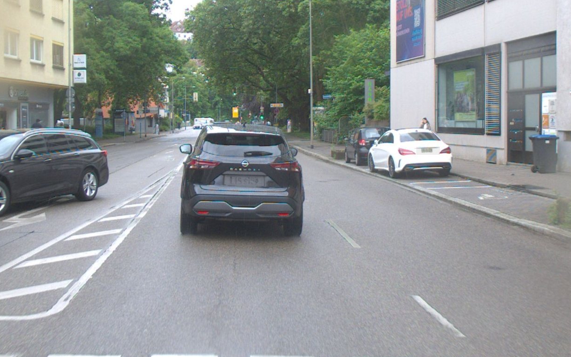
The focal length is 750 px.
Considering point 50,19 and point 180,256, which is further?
point 50,19

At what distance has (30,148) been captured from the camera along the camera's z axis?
557 inches

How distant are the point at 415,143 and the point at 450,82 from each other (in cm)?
1149

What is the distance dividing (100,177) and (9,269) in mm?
6834

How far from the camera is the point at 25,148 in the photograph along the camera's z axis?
13754 mm

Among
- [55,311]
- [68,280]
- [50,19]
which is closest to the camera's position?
[55,311]

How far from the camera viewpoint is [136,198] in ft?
54.2

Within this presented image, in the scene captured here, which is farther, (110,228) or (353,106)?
(353,106)

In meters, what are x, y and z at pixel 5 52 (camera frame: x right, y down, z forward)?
(-14.84, -6.34, 39.00)

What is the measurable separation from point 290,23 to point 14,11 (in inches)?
1328

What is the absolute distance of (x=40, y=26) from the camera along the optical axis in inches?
1706

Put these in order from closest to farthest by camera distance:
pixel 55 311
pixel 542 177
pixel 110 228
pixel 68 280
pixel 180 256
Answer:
pixel 55 311 → pixel 68 280 → pixel 180 256 → pixel 110 228 → pixel 542 177

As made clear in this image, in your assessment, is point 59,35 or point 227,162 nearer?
point 227,162

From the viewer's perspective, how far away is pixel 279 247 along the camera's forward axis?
10.5 m

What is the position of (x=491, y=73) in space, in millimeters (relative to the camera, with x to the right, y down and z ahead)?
(7413, -3628, 27228)

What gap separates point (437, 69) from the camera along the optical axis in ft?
106

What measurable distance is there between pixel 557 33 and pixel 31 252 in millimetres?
17431

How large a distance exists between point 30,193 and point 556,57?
1605 centimetres

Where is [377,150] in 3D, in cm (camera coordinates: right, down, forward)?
(302, -87, 2473)

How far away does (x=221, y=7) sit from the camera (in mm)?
69371

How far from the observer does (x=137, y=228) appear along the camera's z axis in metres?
12.3

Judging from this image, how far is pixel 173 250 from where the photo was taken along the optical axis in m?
10.5

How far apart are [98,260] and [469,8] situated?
22573mm
